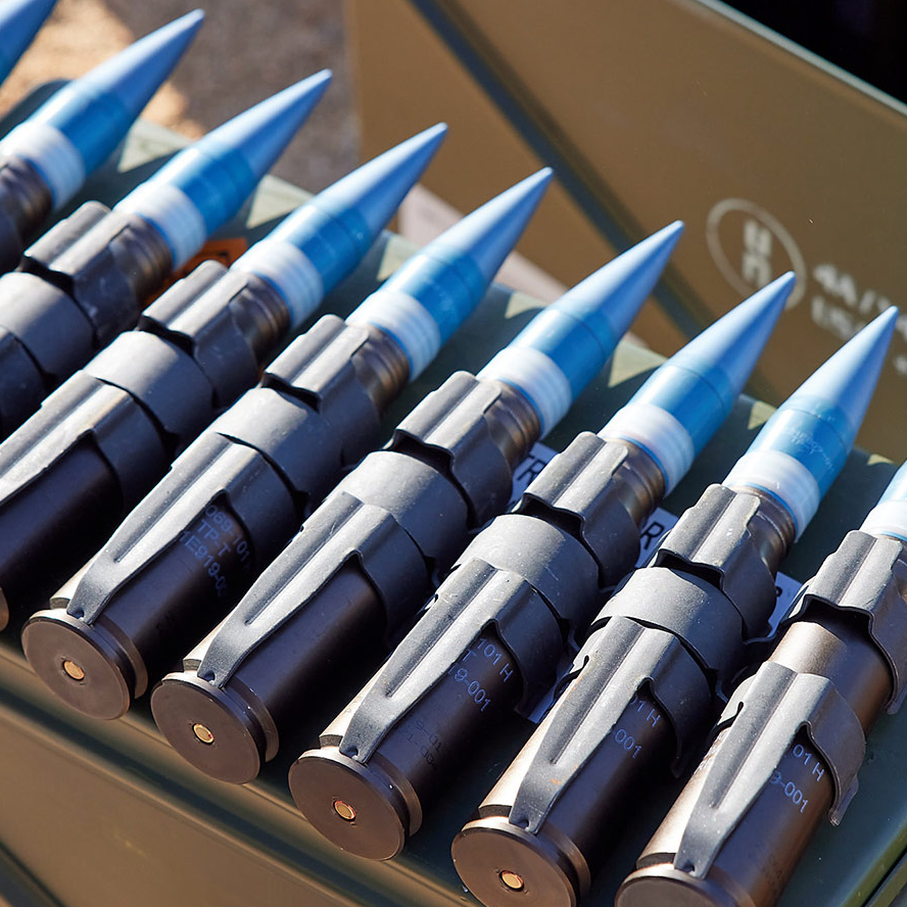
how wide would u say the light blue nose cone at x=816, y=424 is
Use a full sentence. The light blue nose cone at x=816, y=424 measures 2.2 centimeters across.
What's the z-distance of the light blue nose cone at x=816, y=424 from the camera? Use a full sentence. The estimated depth of the light blue nose cone at x=816, y=424 from the camera is 75.0 centimeters.
